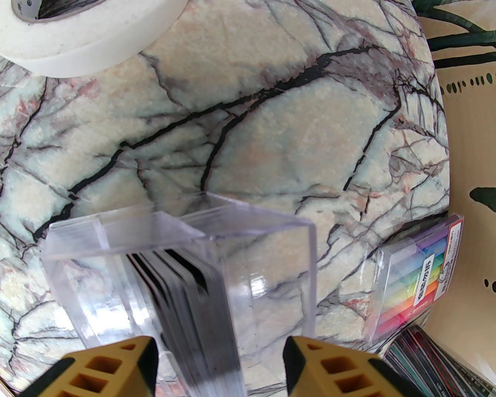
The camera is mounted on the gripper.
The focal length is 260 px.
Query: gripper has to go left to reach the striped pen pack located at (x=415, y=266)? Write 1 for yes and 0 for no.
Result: 0
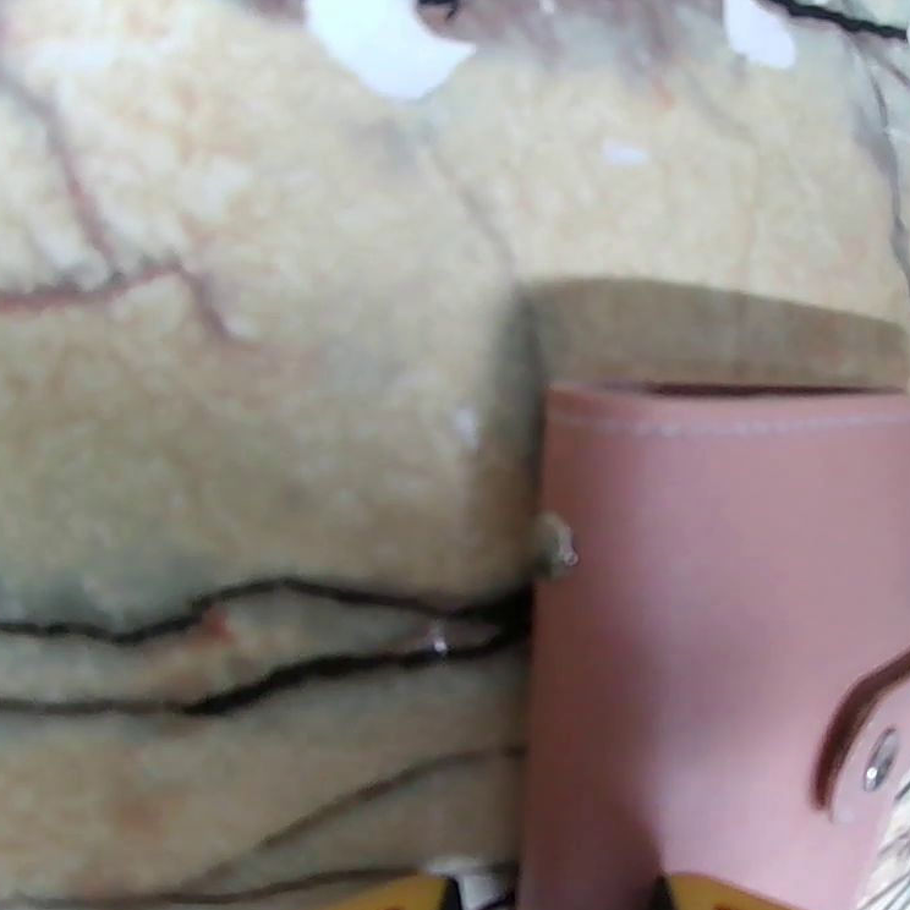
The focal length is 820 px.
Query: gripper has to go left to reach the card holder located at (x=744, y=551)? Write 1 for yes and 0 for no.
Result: 0
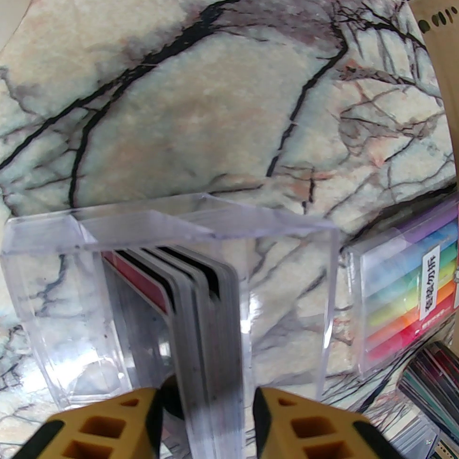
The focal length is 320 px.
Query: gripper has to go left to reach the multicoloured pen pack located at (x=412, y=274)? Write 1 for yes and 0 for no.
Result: 0
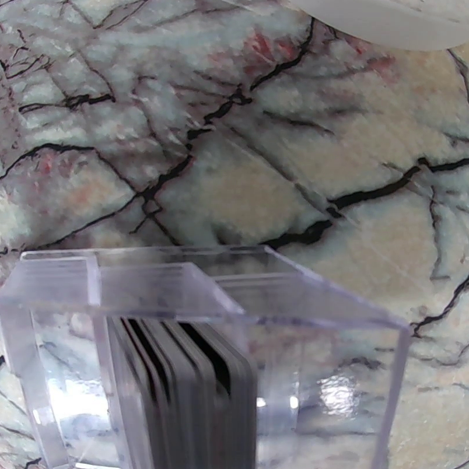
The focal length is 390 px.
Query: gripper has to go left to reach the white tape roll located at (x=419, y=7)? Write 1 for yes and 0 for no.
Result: 0
